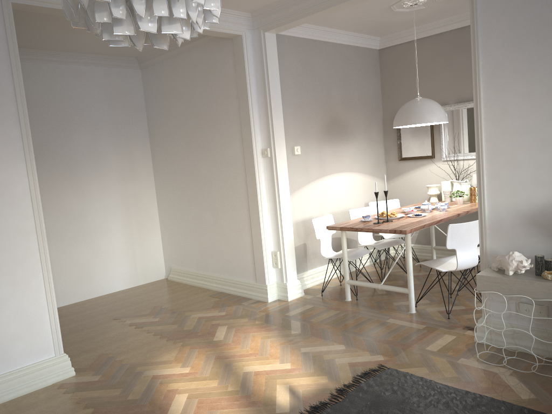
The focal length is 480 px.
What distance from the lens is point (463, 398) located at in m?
2.67

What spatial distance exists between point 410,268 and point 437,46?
2.89 meters

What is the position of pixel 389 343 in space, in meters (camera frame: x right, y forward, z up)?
(0.84, 3.52, -0.95)

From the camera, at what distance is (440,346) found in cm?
339

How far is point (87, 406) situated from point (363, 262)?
12.2 ft

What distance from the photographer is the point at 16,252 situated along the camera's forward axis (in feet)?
10.6

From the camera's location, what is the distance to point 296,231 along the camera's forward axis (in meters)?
5.10

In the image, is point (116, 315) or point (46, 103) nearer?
point (116, 315)

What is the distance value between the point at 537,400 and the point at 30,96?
525cm

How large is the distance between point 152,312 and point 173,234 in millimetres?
1369

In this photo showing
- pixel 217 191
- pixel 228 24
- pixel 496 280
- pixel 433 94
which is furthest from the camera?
pixel 433 94

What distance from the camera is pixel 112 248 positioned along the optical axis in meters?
5.76

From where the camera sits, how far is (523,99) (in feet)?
9.81

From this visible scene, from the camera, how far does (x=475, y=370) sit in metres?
2.99

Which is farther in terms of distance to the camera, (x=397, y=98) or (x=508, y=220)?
(x=397, y=98)

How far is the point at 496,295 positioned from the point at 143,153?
4393 mm

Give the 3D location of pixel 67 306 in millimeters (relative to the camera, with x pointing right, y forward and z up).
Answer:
(-2335, 5344, -1027)

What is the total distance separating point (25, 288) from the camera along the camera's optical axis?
3271 mm

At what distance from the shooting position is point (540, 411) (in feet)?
8.16

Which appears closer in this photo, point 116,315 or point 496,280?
point 496,280

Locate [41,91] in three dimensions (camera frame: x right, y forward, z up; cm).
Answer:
(-254, 516, 132)

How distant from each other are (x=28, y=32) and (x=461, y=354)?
180 inches

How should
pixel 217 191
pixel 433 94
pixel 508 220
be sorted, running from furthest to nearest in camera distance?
pixel 433 94
pixel 217 191
pixel 508 220
